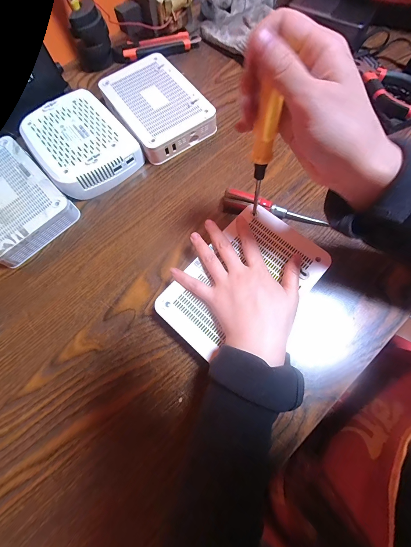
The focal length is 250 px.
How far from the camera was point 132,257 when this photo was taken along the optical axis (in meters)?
0.33

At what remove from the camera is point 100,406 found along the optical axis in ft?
0.87

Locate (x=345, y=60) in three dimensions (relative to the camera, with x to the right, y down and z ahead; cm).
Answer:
(8.4, -12.7, 14.7)

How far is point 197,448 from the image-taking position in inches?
9.83

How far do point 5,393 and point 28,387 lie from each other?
2.5 centimetres

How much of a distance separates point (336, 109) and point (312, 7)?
0.40 meters

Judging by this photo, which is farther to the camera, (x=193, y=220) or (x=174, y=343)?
(x=193, y=220)

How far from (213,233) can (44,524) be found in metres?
0.32

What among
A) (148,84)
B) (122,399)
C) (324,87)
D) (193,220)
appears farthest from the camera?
(148,84)

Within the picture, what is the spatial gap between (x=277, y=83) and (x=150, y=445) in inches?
12.85

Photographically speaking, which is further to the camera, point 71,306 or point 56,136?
point 56,136

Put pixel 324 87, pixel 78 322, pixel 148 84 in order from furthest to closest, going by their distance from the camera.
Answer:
pixel 148 84
pixel 78 322
pixel 324 87

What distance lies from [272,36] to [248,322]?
0.20 m

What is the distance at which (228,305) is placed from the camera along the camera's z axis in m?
0.24

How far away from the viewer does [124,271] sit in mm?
319

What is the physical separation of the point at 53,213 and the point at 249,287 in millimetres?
265

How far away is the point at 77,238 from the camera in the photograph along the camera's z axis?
1.112ft

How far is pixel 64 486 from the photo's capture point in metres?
0.24

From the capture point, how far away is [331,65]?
0.487 ft

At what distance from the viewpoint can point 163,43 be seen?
1.401 feet

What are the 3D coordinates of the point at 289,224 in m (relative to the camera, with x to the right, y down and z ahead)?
(0.113, -0.066, 0.330)

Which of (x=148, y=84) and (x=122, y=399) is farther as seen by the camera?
(x=148, y=84)

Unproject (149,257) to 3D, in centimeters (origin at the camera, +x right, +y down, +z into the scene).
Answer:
(-7.4, -2.1, 32.3)
